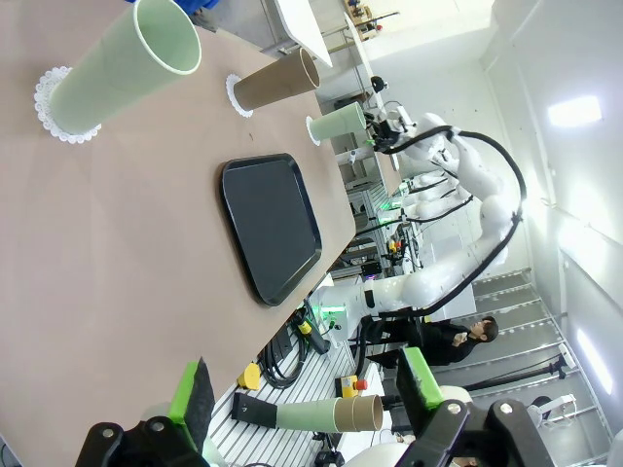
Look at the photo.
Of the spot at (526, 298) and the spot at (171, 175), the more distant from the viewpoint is the spot at (526, 298).
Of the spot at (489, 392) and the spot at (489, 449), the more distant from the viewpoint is the spot at (489, 392).
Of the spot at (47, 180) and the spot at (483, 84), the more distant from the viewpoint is the spot at (483, 84).
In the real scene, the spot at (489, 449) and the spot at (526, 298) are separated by 5696 mm, point to point.
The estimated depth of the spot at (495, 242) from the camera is 957 mm.
